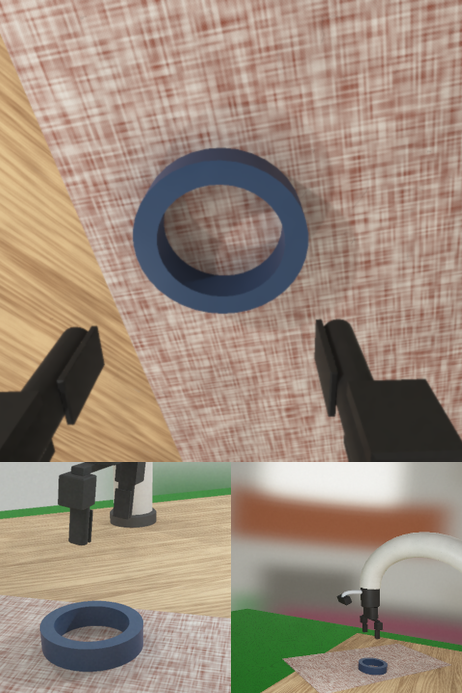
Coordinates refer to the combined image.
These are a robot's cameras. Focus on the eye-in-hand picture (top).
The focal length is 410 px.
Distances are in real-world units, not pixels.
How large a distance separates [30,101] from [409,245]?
0.246m

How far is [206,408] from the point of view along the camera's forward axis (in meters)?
0.344

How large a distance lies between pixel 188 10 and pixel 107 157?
0.305ft

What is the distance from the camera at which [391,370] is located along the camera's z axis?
31.9 cm

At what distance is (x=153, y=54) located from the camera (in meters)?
0.218

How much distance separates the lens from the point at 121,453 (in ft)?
1.241

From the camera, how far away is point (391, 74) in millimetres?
217

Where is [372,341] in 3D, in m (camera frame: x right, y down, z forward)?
(0.108, 0.084, 0.306)

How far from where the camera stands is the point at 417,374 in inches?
12.65

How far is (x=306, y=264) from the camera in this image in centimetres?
27.5

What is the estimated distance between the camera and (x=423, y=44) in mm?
210

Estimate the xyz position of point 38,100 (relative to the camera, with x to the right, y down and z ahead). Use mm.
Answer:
(-105, -72, 231)

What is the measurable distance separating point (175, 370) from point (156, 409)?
5.1 centimetres

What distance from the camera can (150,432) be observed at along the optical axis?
36.4 centimetres

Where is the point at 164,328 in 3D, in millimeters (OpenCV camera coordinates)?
(-48, 72, 305)

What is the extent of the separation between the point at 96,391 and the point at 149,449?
0.275 ft
